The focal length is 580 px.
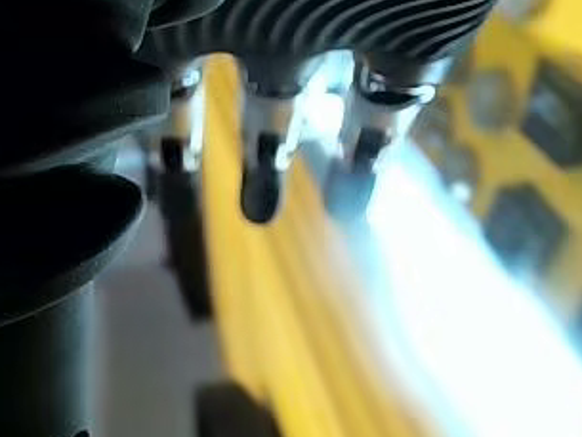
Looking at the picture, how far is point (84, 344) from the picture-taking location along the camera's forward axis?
0.245ft

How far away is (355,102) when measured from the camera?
6.02 inches

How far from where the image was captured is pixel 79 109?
54mm

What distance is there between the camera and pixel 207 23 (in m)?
0.099

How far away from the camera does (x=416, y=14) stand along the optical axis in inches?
4.20

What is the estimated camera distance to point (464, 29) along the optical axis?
0.118 metres

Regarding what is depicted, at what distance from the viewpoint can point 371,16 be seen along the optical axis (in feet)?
0.343
